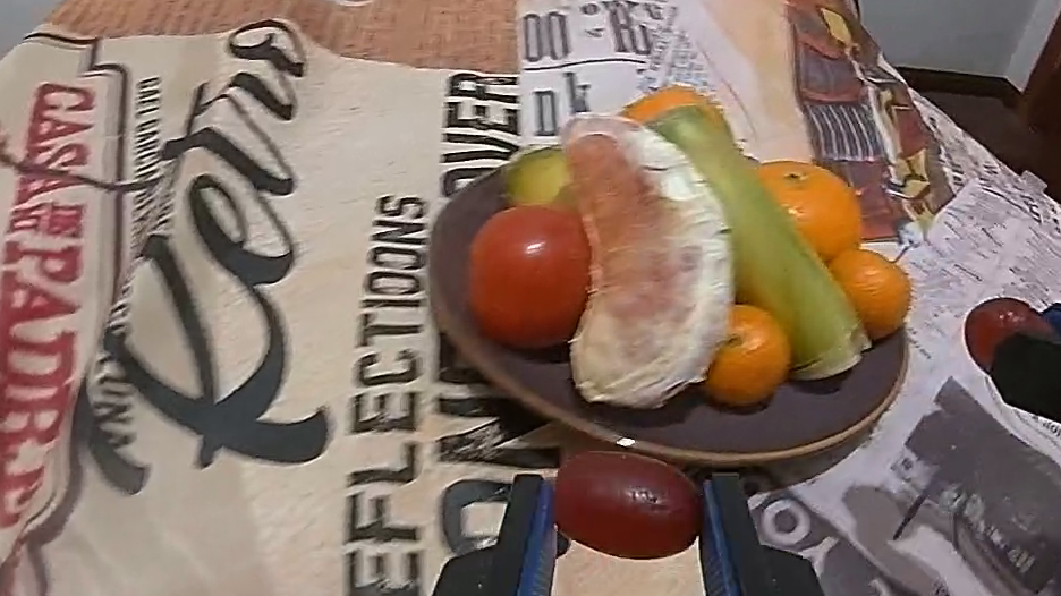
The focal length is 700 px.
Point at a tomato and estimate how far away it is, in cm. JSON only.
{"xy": [532, 274], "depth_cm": 21.9}
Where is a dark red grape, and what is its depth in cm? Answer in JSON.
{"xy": [627, 501], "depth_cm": 11.8}
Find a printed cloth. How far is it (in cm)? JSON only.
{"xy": [176, 222], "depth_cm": 23.0}
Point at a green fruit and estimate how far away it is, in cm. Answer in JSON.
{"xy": [771, 246], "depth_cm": 23.9}
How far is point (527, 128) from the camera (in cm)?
36.6
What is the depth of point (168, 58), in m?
0.311
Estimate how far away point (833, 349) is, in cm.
23.8
